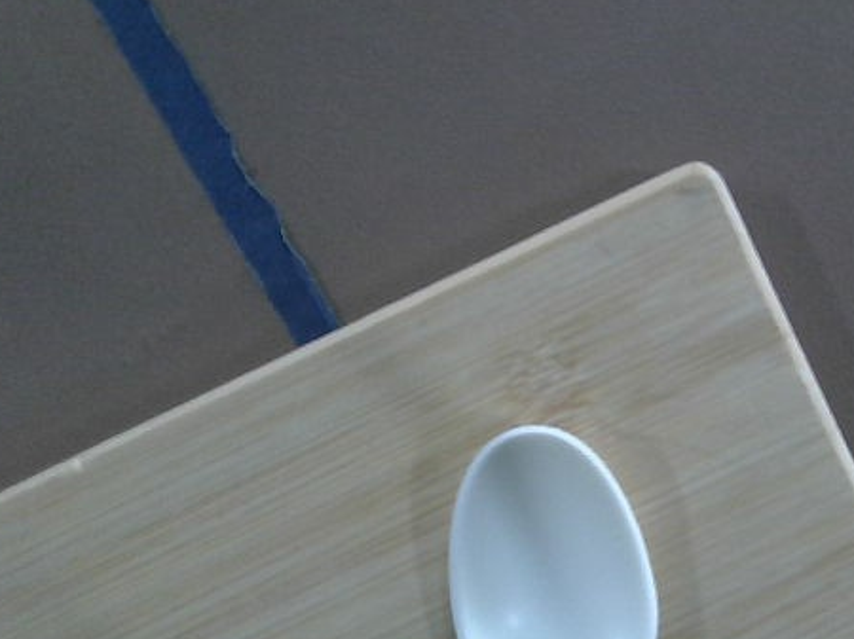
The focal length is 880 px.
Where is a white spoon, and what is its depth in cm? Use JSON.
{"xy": [555, 603], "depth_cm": 14.7}
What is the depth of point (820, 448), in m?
0.153
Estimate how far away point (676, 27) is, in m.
0.165
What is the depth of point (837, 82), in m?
0.167
